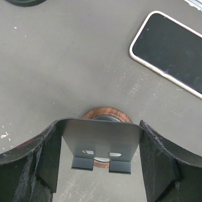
1. Is the phone stand @ (98,141) further back in the scene than point (118,100)?
No
2. Less than 20cm from the camera: is that where point (199,154) is?
No
3. Depth estimate for point (123,113), please.
25.0cm
